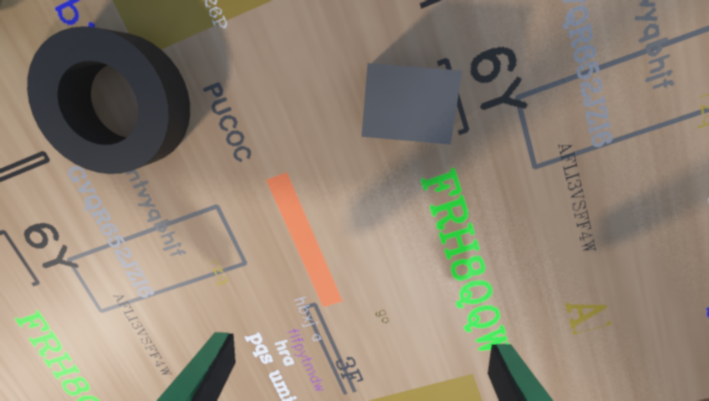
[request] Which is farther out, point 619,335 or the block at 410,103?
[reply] Probably point 619,335.
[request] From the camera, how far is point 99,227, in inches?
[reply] Roughly 7.5 inches.
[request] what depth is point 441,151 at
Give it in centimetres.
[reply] About 17.1 centimetres.
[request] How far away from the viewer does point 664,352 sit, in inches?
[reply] It's roughly 7.6 inches from the lens.
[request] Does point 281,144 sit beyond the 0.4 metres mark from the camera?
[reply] No
